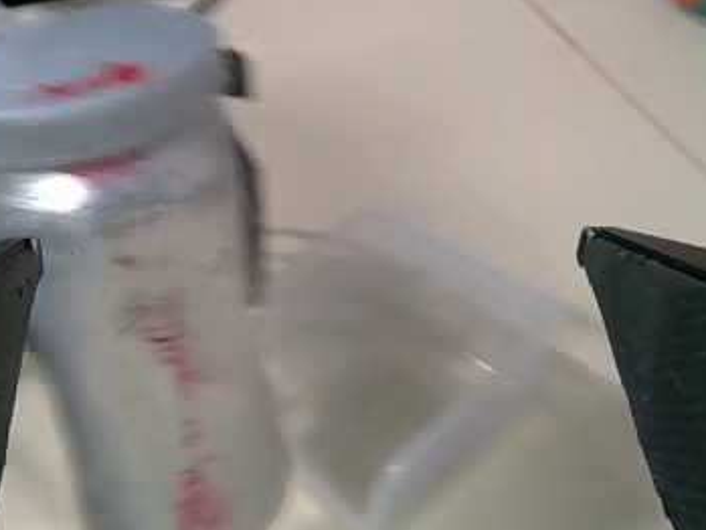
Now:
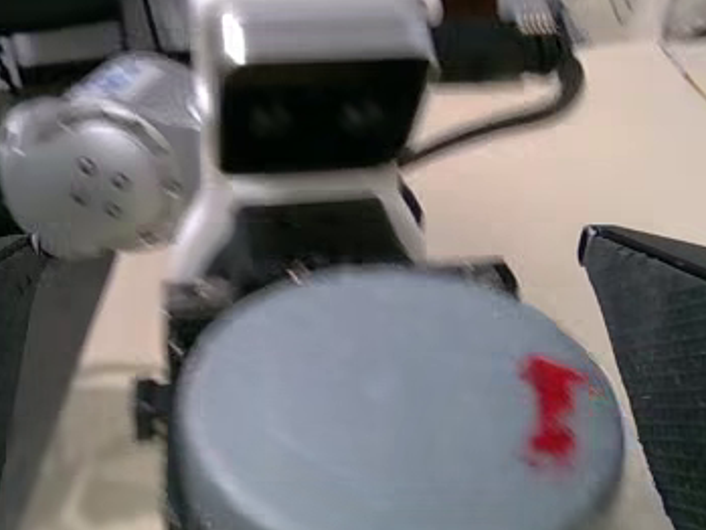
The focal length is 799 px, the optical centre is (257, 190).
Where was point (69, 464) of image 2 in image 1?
out of view
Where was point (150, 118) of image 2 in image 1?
out of view
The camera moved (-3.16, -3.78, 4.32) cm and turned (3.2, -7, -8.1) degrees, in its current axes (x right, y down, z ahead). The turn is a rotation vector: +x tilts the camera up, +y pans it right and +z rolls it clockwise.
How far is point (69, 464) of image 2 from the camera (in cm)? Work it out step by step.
Same point in image 1: out of view, so can't triangulate
Depth ≈ 36.2 cm
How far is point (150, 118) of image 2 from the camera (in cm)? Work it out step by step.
Same point in image 1: out of view, so can't triangulate
Depth ≈ 25.4 cm
